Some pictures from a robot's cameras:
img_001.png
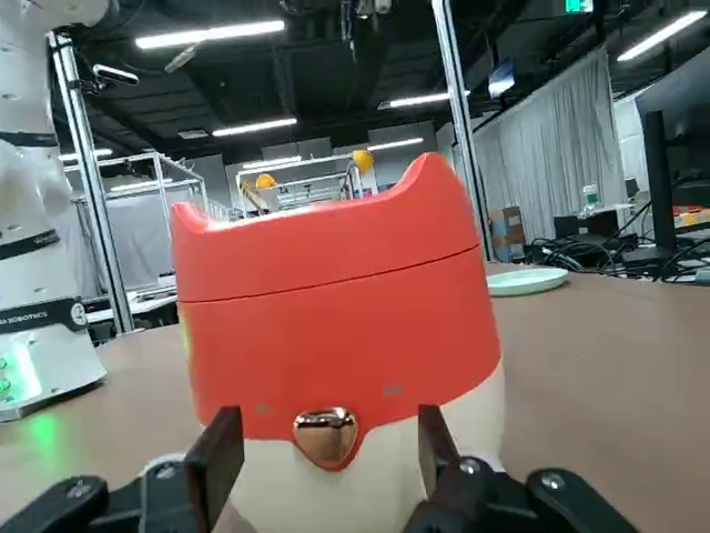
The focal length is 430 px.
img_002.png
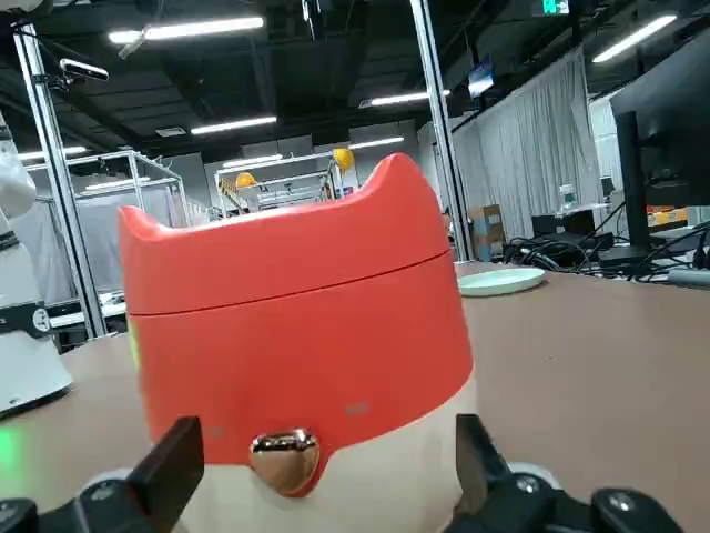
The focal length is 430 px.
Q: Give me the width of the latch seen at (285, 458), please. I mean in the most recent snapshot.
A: Probably around 2.5cm.
